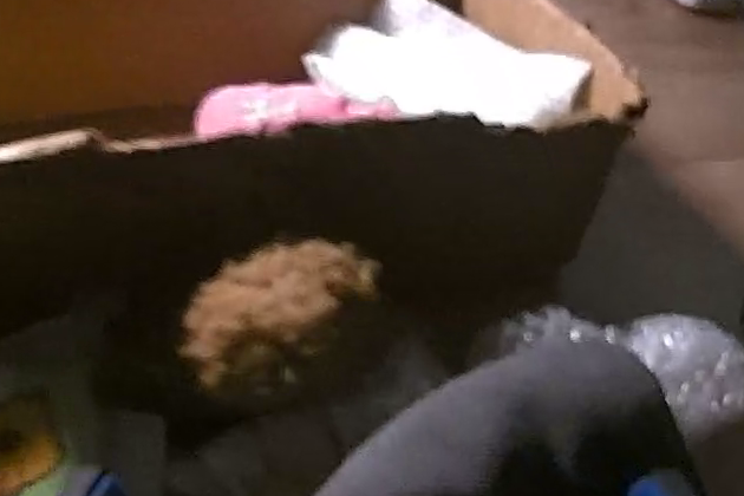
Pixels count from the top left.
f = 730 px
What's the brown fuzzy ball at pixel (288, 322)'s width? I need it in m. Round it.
0.04 m
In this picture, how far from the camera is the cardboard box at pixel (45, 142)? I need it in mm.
131 mm
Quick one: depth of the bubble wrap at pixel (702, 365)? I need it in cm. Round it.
16 cm
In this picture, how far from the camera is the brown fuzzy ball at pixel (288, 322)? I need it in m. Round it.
0.13 m
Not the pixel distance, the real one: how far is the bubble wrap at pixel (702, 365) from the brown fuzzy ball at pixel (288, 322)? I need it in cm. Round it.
10 cm
